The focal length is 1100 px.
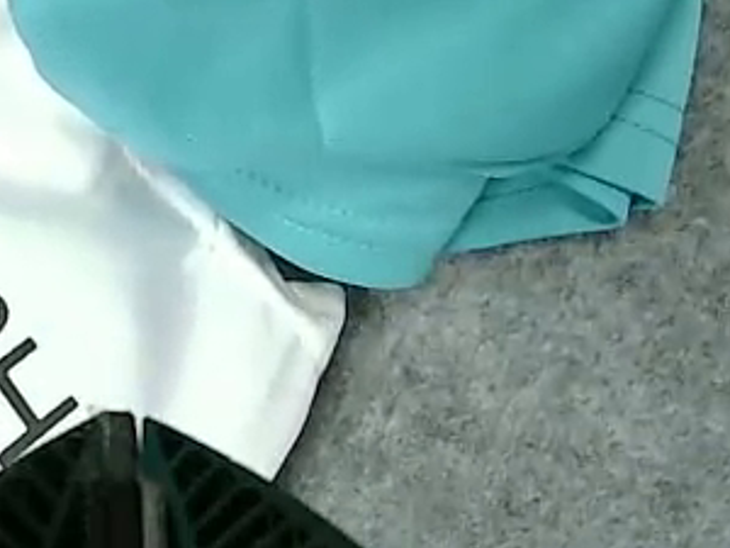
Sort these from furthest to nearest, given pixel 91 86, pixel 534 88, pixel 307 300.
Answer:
pixel 307 300 > pixel 534 88 > pixel 91 86

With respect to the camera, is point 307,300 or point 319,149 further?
point 307,300

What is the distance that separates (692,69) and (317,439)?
0.371ft

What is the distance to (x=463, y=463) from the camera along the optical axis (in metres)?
0.263

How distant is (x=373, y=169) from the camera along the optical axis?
8.18 inches

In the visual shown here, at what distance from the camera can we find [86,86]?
175 millimetres

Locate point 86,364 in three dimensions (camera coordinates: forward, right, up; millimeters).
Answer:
(205, -52, -17)

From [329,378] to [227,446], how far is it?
0.041m

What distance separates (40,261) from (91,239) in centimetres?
1.2

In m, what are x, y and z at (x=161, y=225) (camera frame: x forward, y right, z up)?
(0.224, -0.041, 0.010)

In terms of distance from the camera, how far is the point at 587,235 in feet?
0.829

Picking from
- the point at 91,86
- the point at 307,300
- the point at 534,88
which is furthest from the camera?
the point at 307,300

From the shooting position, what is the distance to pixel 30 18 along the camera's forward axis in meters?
0.165

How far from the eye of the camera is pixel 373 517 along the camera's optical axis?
10.43 inches

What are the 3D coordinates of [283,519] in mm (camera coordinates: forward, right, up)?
(109, -8, -24)

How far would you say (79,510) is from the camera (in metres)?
0.111

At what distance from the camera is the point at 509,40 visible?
19.4cm

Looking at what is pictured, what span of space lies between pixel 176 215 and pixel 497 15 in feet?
0.253

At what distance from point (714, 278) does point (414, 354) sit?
2.59 inches

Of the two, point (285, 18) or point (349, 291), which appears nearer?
point (285, 18)

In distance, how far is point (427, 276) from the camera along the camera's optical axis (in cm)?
25.1

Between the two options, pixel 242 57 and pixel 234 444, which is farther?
pixel 234 444

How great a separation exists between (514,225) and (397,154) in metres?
0.047
